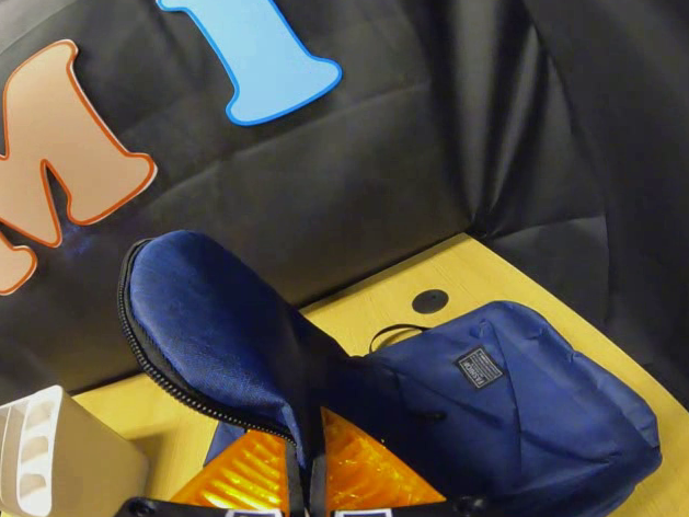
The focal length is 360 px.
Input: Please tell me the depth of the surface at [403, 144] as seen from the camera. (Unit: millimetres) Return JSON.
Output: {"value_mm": 453}
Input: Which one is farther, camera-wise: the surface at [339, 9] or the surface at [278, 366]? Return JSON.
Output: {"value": "surface at [339, 9]"}
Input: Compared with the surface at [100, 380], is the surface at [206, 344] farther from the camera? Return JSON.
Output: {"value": false}
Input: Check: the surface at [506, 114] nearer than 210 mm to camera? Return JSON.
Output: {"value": false}
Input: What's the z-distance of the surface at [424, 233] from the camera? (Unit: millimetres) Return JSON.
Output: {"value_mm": 550}
